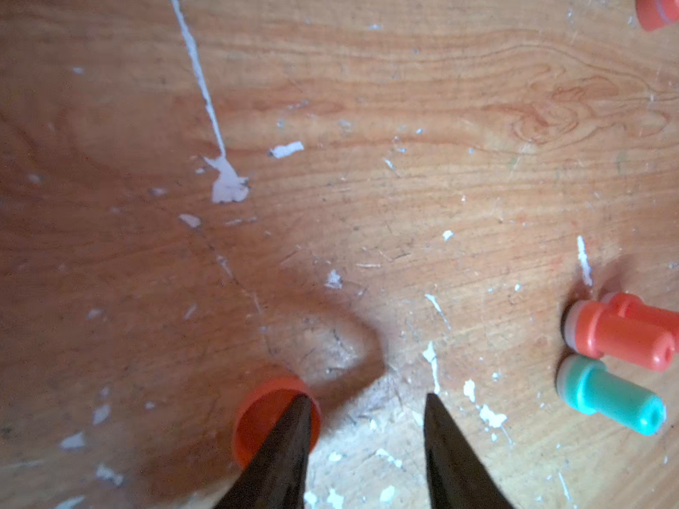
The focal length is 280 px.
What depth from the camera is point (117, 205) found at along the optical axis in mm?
80

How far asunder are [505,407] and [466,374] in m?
0.032

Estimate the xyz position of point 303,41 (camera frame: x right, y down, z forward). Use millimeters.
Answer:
(-11, -64, 91)

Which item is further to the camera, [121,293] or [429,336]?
[429,336]

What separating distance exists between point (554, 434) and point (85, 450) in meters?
0.198

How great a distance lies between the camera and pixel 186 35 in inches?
3.20

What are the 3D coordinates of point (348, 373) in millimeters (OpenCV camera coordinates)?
(4, 41, 106)

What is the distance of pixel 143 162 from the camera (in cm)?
8.1

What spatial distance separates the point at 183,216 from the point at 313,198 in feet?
0.125

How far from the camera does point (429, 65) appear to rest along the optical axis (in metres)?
0.105

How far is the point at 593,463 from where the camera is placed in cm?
16.1

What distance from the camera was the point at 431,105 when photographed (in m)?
0.107

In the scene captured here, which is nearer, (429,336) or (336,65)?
(336,65)

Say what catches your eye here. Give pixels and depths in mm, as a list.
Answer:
- teal stamp (608, 397): 125 mm
- orange cap (258, 418): 95 mm

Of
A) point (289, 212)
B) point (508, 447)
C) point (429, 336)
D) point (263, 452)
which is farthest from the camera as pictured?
point (508, 447)

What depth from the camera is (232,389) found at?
0.307 feet

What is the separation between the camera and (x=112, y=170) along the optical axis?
0.260 feet

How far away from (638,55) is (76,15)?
0.822 feet
